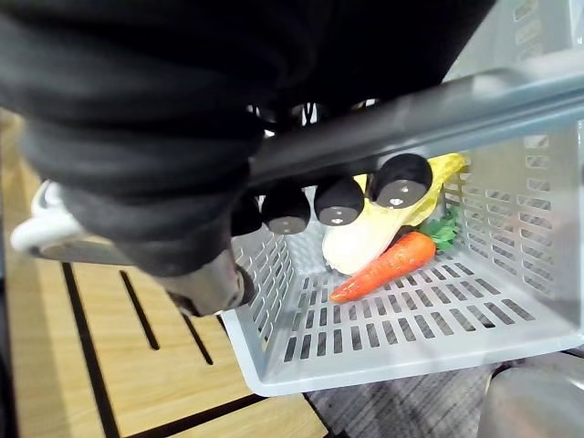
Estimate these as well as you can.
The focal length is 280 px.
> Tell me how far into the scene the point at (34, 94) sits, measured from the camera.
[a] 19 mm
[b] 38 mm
b
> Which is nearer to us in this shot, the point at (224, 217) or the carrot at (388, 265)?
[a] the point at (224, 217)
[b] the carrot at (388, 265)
a
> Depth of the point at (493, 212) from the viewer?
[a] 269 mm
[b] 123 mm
a
